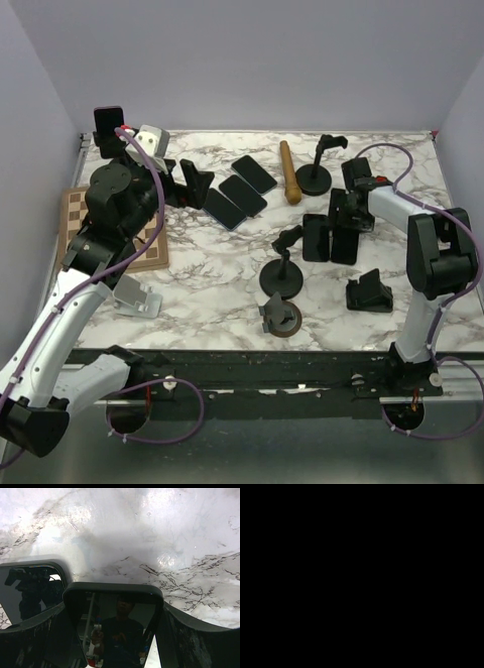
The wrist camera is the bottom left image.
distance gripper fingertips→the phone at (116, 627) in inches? 1.2 inches.
